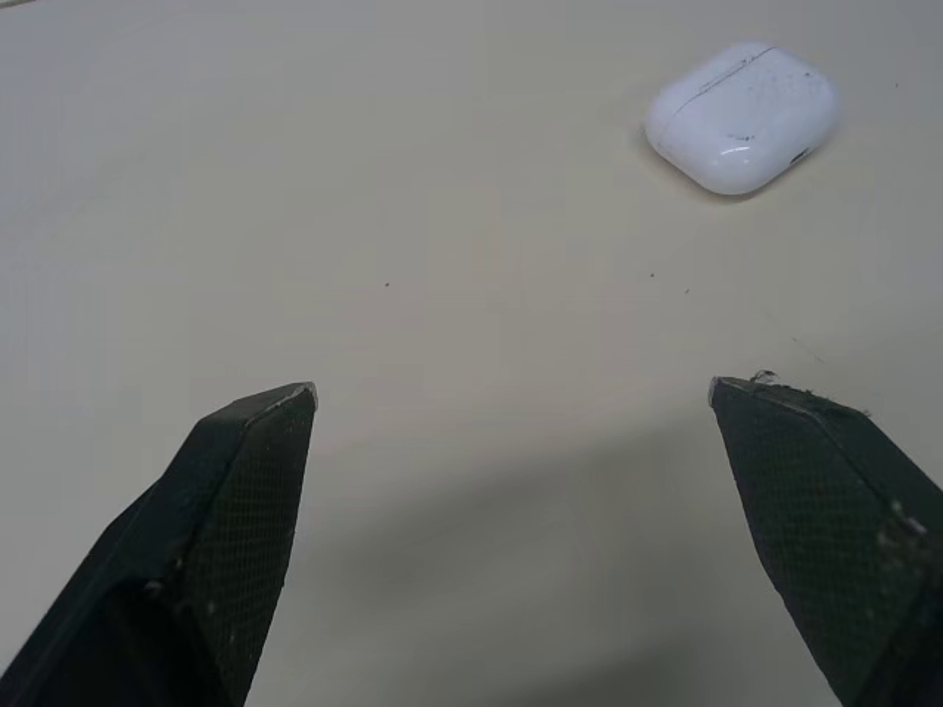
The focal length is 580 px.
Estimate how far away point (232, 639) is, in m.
0.06
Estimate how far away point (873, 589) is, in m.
0.06
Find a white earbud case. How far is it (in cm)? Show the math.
Position in the image: (755, 109)
Opposite edges: (675, 164), (814, 67)
Size in pixels = √((814 − 675)² + (164 − 67)²) = 169 px
Actual size ≈ 4.9 cm
Depth = focal length × actual size ÷ size in pixels = 580 × 4.9 ÷ 169 = 16.8 cm
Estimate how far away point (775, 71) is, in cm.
16.6
